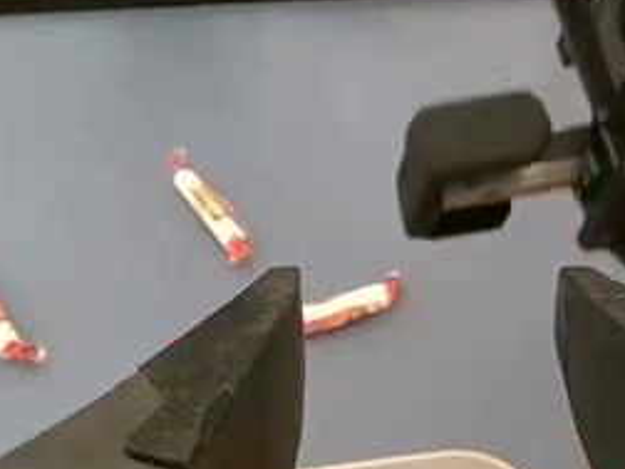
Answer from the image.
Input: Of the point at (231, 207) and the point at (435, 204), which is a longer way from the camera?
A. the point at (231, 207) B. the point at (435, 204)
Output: A
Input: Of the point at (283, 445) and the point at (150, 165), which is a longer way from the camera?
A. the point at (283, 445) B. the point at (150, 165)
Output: B
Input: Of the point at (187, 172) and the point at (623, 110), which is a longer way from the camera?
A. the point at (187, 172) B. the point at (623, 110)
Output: A
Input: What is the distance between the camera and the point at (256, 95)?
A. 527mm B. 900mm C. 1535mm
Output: A
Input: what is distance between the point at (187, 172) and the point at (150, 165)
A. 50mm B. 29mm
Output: B
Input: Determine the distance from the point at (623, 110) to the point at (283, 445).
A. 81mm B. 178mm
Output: B
